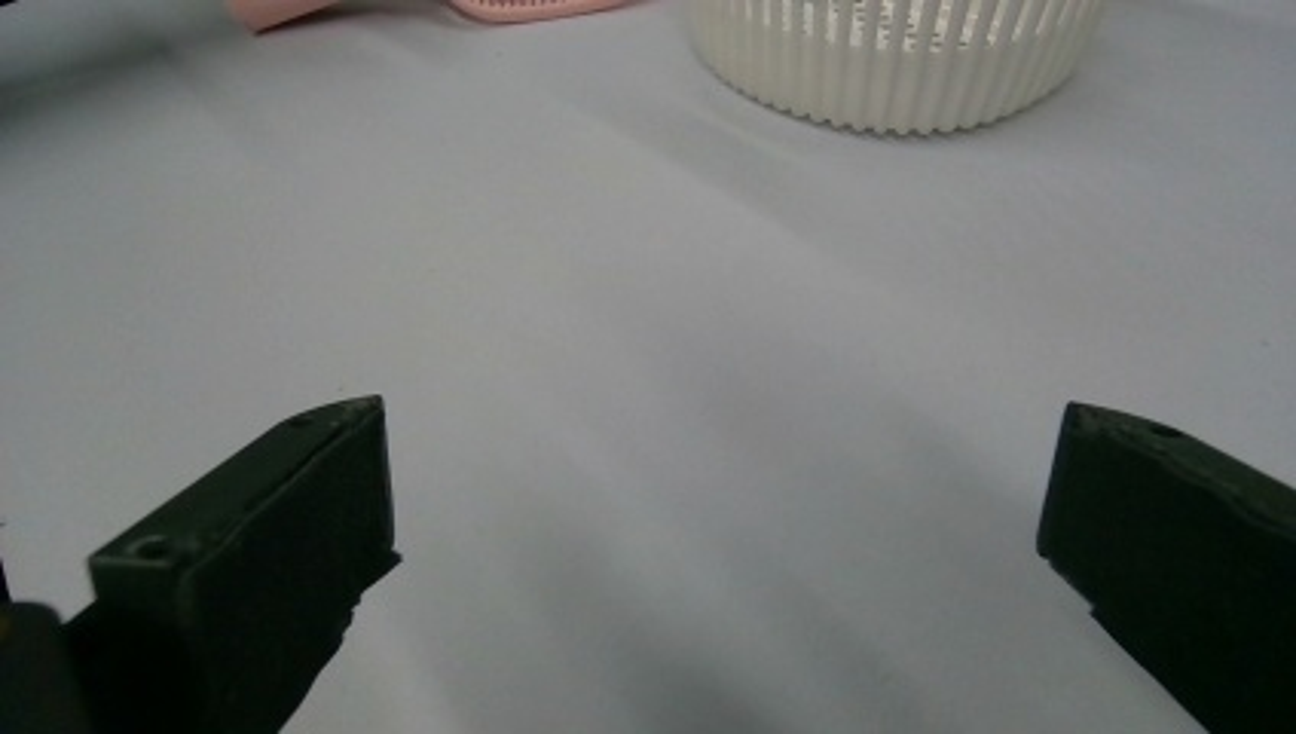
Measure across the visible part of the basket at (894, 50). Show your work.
Real span: about 12.3 cm
Edges: (710, 67), (1074, 67)
Span in the image = 1074 - 710 = 364 px
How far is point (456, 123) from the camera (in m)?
0.27
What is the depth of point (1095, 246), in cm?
18.6
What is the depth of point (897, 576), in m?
0.14
